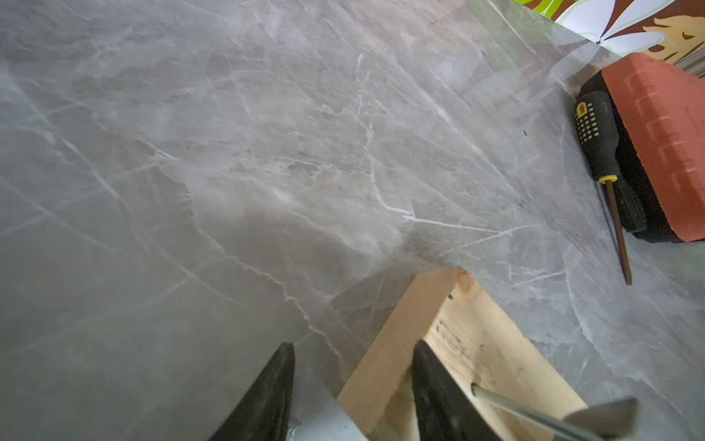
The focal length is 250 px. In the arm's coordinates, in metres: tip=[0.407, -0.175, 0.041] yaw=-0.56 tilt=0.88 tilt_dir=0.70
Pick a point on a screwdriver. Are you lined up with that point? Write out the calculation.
Screwdriver: at (595, 129)
Going straight down, the gripper lands at: (328, 347)
Gap right in the image ≈ 0.281 m
Gap up in the image ≈ 0.184 m
Image right, in the arm's axes = (cos(yaw), sin(yaw)) = (cos(-0.56), sin(-0.56)) = (0.847, -0.531)
Image up, in the arm's axes = (-sin(yaw), cos(yaw)) = (0.531, 0.847)
Move = gap right * image right + gap up * image up = 0.281 * (0.847, -0.531) + 0.184 * (0.531, 0.847) = (0.336, 0.007) m
New position = tip + move = (0.407, -0.175) + (0.336, 0.007) = (0.743, -0.168) m
Distance to move = sqrt(0.336^2 + 0.007^2) = 0.336 m
Lined up (within 0.02 m)? 0.336 >= 0.02, so no
